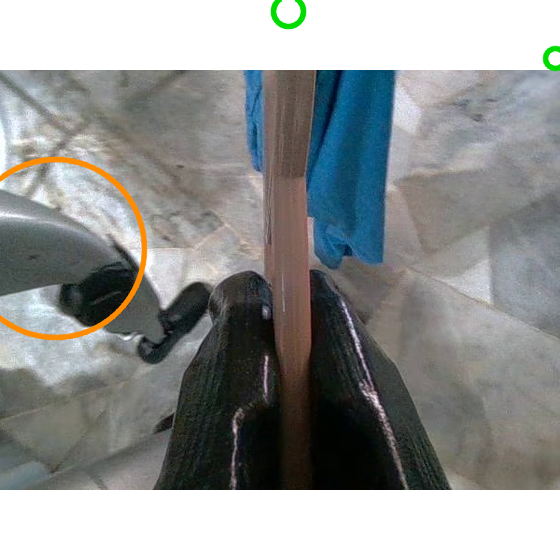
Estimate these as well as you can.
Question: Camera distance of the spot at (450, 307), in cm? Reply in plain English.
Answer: The spot at (450, 307) sits about 76.8 cm away.

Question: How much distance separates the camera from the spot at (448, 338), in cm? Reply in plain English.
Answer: 75.5 cm or so.

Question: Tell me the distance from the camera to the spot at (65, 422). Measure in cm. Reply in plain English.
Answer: It's 74.1 cm away.

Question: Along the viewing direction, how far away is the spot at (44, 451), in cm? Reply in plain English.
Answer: It's 73.2 cm away.

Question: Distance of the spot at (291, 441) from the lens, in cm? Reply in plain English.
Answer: It's about 6.2 cm away.

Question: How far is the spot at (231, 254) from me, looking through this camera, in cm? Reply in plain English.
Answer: The camera is 80.3 cm from the spot at (231, 254).

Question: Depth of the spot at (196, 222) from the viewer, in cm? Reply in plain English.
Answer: It's roughly 82.9 cm from the lens.

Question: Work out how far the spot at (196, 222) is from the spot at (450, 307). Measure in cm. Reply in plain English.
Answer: Close to 56.2 cm.

